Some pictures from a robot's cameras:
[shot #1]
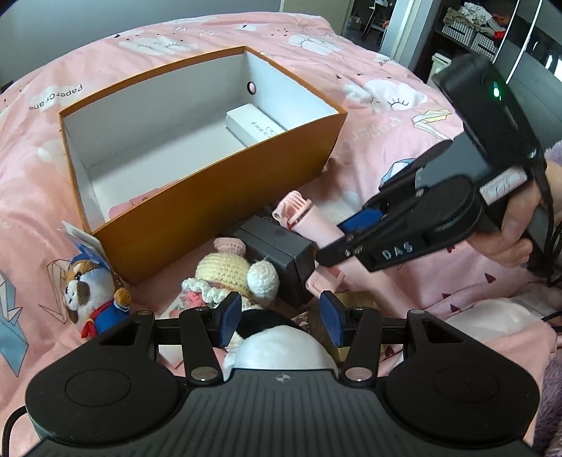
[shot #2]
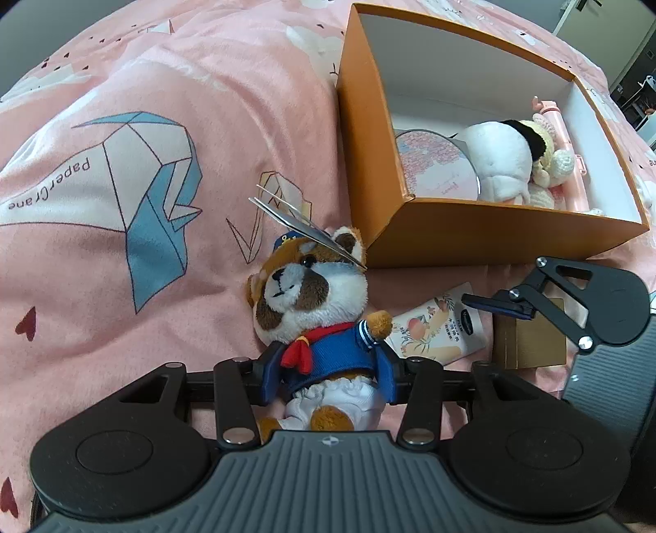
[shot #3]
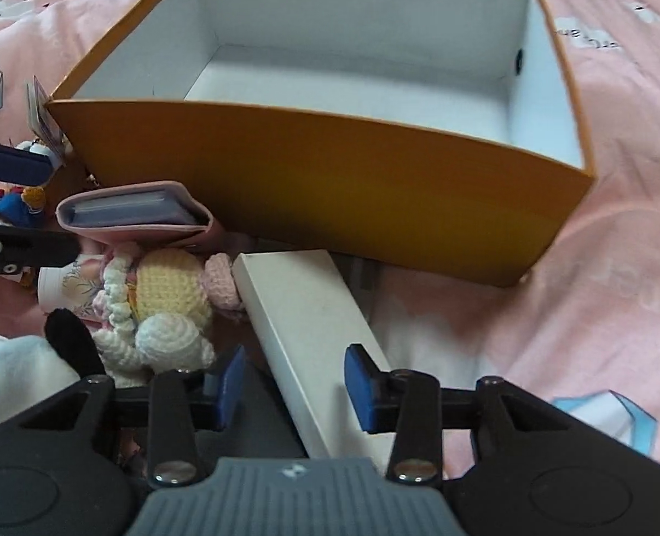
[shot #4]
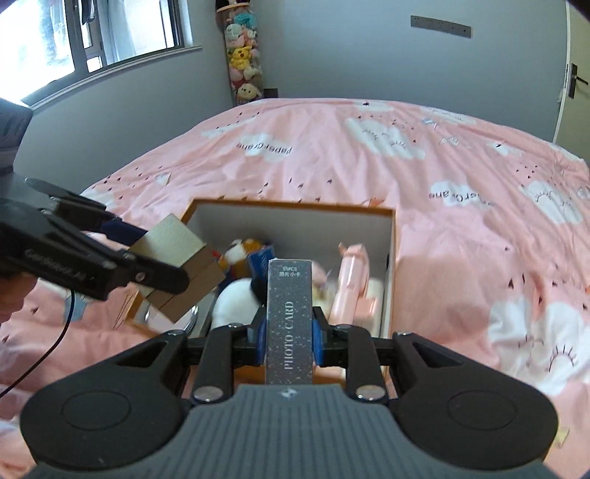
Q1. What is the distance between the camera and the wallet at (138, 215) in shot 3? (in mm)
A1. 184 millimeters

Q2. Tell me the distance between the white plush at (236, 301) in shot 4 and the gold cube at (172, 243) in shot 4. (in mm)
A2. 139 millimeters

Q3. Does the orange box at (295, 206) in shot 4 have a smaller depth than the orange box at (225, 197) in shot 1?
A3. no

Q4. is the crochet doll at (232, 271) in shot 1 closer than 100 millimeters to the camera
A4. no

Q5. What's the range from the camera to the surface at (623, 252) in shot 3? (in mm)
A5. 188 millimeters

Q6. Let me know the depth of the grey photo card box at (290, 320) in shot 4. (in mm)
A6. 123 millimeters

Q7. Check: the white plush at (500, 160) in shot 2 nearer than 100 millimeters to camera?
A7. no

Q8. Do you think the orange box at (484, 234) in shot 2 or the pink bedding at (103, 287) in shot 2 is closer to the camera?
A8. the pink bedding

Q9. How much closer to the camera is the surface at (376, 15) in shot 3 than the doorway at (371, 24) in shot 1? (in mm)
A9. 2912 millimeters

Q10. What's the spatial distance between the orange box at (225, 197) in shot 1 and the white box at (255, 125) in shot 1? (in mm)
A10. 167 millimeters

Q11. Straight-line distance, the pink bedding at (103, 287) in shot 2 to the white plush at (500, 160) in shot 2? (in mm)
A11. 265 millimeters

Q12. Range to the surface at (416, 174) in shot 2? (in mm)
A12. 179 millimeters

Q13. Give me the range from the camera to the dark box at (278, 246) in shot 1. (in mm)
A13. 227 millimeters

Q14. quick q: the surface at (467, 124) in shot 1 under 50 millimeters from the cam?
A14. no

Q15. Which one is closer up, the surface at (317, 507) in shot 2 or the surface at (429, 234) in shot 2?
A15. the surface at (317, 507) in shot 2

